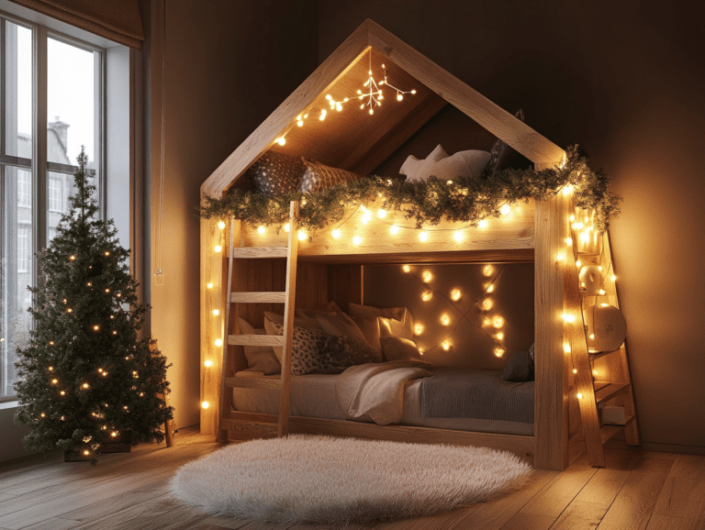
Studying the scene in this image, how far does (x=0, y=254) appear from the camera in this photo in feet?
10.9

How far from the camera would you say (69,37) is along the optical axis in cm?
365

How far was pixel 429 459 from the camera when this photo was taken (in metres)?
2.94

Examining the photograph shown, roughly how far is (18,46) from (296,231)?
1.73 metres

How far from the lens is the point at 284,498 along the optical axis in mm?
2418

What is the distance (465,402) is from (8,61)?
115 inches

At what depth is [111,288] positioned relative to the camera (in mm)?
3242

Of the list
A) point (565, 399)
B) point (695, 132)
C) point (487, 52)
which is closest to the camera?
point (565, 399)

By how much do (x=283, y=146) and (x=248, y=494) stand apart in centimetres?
228

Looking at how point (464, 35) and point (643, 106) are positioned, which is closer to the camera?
point (643, 106)

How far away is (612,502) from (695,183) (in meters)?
1.90

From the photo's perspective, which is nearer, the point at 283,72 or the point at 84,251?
the point at 84,251

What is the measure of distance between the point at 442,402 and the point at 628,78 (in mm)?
2146

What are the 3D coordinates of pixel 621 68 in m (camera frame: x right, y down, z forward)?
(1.56, -1.14, 3.79)

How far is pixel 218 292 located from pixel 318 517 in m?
1.80

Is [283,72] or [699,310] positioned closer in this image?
[699,310]

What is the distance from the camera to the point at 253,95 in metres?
4.59

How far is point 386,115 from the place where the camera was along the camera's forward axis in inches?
167

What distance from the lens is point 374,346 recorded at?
13.9 feet

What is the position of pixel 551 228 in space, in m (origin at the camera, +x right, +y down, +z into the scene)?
(0.92, -0.17, 3.04)

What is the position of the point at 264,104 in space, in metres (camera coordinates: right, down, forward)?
(-0.63, -1.15, 4.71)

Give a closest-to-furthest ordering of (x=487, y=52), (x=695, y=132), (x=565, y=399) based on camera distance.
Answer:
(x=565, y=399) → (x=695, y=132) → (x=487, y=52)

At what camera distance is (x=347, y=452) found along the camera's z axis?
3084 millimetres
